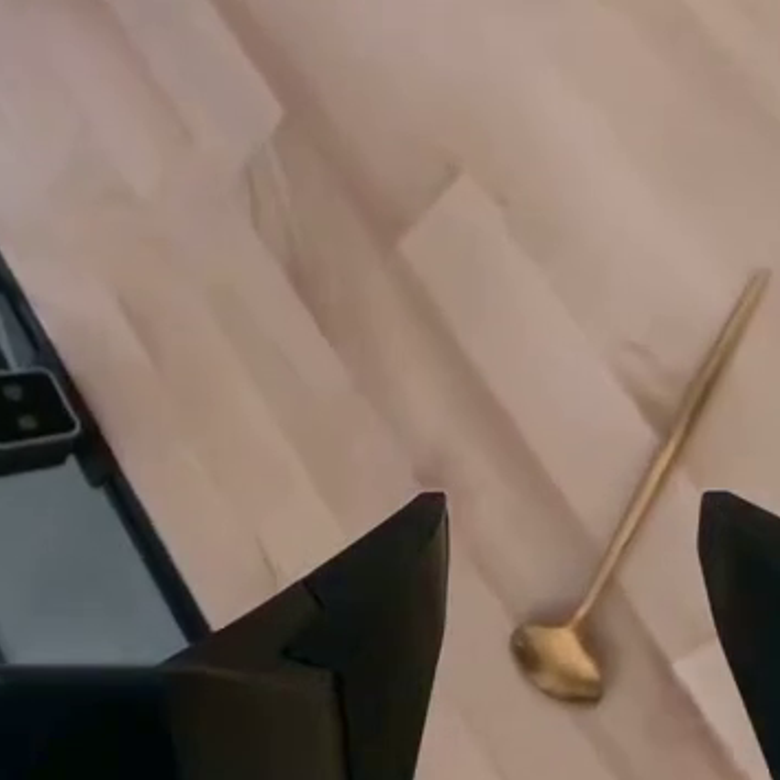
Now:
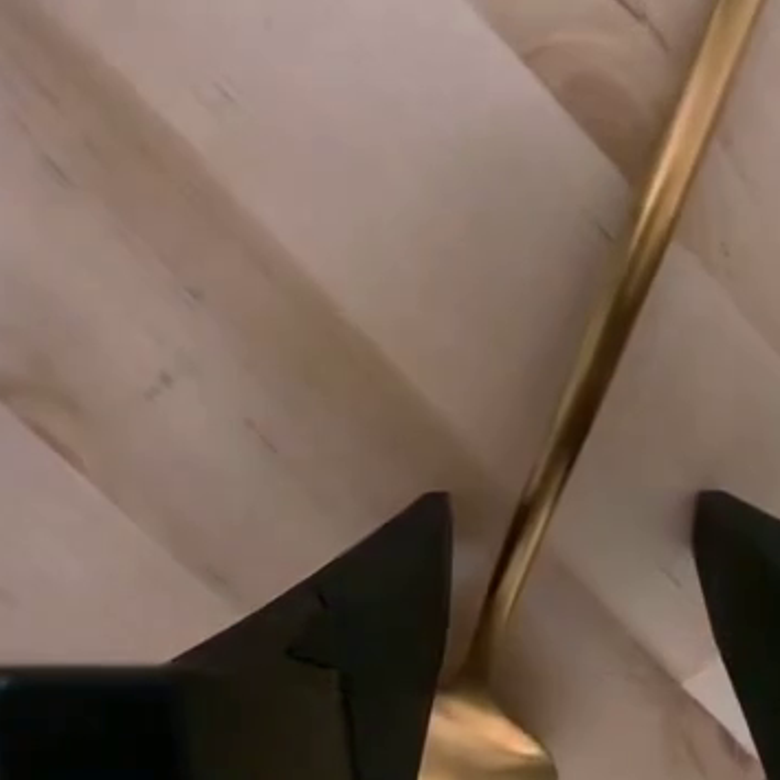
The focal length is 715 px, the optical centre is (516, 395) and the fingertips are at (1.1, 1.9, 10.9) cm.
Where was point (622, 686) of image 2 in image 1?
[643, 662]
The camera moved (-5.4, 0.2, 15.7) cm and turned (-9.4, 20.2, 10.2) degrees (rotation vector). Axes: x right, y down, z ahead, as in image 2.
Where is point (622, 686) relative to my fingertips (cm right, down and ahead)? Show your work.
Same point in image 1: (643, 662)
Lens distortion: small
Without the rotation = (643, 662) rotated by (9.4, -20.2, -10.2) degrees = (422, 530)
Disparity in x = 422 - 622 = -200 px
Pixels from centre = 422 - 516 = -94 px
Depth = (focal length × move right - pixels from centre × move ahead) / disparity = (715 × (-5.4) - (-94) × 15.7) / (-200) = (-3861 - (-1475.8)) / (-200) = -2385.2 / (-200) = 11.9 cm
Right of the camera = (x - centre x) × depth / focal length = (622 - 516) × 11.9 / 715 = 1.8 cm
Down from the camera = (y - centre y) × depth / focal length = (686 - 395) × 11.9 / 715 = 4.8 cm
Offset = (right, down, depth) - fingertips = (1.8, 4.8, 11.9) - (1.1, 1.9, 10.9) = (0.7, 2.9, 1.0) cm
Is that point where the fingertips would close? no
